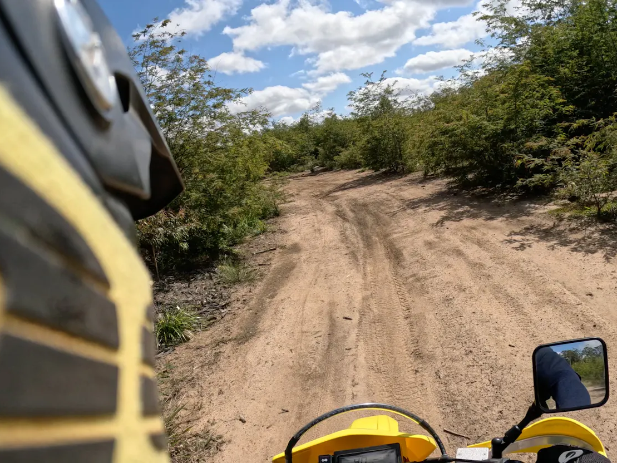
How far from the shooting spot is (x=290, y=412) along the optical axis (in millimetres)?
3963

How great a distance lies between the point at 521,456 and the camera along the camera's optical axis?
3224 millimetres

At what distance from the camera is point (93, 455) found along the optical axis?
1.48 feet

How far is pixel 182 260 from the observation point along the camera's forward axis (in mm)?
8282

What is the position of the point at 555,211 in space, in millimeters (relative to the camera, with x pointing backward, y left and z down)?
(-6779, -3585, -287)

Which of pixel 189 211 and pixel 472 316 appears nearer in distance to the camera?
pixel 472 316

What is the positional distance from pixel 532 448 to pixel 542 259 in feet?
14.7

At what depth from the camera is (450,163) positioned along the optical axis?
10.8m

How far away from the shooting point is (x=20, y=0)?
0.45 meters

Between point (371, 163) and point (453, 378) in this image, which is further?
point (371, 163)

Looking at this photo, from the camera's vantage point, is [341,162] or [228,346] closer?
[228,346]

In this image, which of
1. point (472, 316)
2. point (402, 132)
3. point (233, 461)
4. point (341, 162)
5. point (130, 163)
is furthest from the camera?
point (341, 162)

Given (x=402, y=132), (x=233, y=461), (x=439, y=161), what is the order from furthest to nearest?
(x=402, y=132)
(x=439, y=161)
(x=233, y=461)

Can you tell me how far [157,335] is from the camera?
18.7 feet

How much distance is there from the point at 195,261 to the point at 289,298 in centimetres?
279

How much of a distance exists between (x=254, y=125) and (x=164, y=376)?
21.0 feet

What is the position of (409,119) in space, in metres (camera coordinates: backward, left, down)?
(-17.48, -3.80, -4.21)

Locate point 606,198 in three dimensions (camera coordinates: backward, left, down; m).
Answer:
(-6.41, -4.09, -0.45)

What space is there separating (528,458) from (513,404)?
487 mm

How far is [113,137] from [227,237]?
8.37m

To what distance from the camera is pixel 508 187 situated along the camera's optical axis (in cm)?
954

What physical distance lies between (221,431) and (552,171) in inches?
293

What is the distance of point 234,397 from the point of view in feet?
14.1
